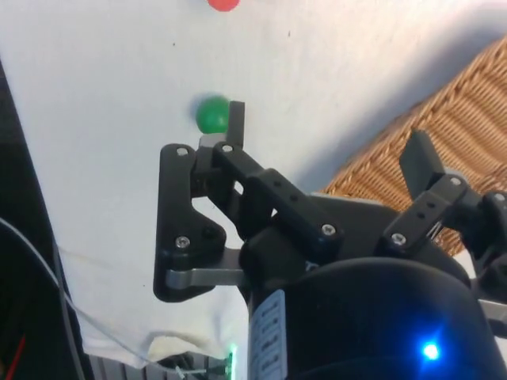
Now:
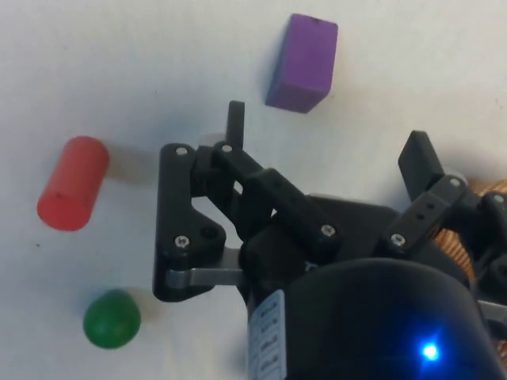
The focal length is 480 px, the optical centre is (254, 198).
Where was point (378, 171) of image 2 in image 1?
[443, 19]
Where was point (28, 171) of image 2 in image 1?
out of view
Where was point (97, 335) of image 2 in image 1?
[207, 122]
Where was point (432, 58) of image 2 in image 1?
out of view
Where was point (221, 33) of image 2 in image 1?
out of view
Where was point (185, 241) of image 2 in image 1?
moved
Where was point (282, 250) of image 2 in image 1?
moved
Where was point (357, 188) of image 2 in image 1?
[424, 32]
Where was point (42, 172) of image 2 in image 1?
out of view
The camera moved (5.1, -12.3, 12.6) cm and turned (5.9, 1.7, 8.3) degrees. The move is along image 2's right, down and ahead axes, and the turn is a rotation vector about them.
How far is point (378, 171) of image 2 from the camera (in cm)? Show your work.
In image 1: (443, 19)
Lens distortion: small
Without the rotation = (443, 19) rotated by (-5.9, -1.7, -8.3) degrees = (398, 52)
Parallax in y = 52 − 171 = -119 px
Pixels from centre = 52 − 198 = -146 px
Depth = (focal length × move down − pixels from centre × move ahead) ÷ parallax = (480 × (-12.3) − (-146) × 12.6) ÷ (-119) = (-5904 − (-1839.6)) ÷ (-119) = -4064.4 ÷ (-119) = 34.2 cm
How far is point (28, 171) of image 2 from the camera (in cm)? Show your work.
In image 1: out of view, so can't triangulate
Estimated depth ≈ 32.4 cm
